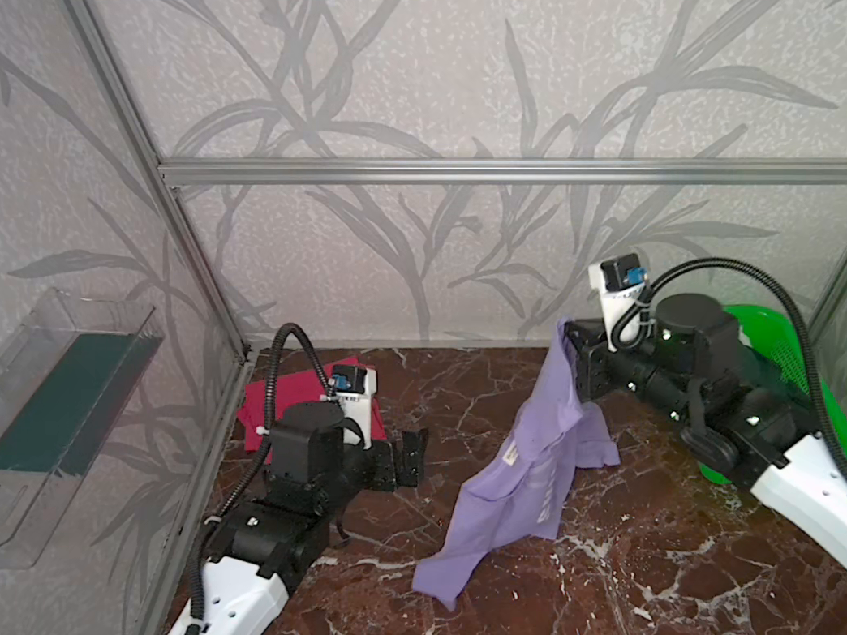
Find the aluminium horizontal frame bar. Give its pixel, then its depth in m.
(168, 170), 0.961 m
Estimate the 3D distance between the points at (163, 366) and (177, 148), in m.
0.356
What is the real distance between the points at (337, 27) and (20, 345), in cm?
58.4
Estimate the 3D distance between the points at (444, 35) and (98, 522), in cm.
85.3
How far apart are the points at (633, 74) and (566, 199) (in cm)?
22.2
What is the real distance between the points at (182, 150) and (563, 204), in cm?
63.1
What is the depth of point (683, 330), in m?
0.506
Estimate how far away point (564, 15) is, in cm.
82.2
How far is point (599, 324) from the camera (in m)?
0.613
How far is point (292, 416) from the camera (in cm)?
56.5
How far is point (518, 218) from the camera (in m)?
1.063
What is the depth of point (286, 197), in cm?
102.6
